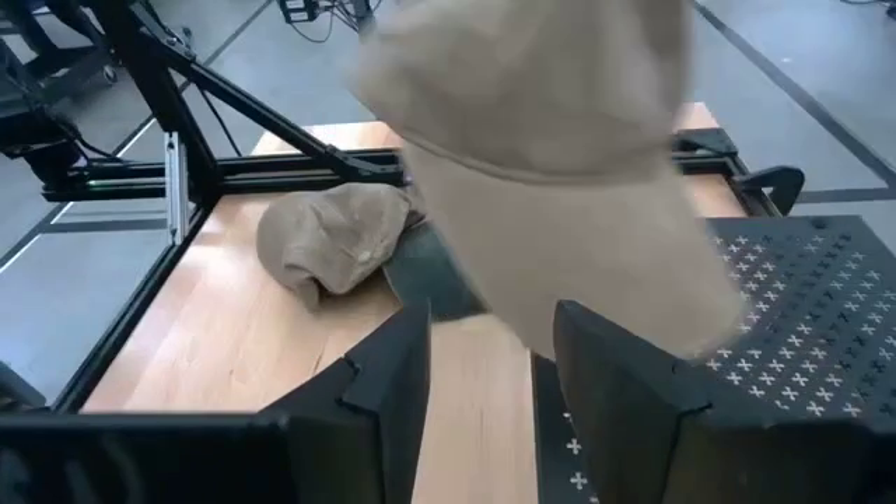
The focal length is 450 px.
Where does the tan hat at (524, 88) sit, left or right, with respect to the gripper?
Right
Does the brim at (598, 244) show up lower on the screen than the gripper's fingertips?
No
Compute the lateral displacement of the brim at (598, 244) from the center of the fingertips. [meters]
Right by 0.034 m
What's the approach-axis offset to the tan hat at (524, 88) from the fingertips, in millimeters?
~41 mm
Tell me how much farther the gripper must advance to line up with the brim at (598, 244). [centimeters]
~3.0 cm
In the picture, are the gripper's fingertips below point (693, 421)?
No
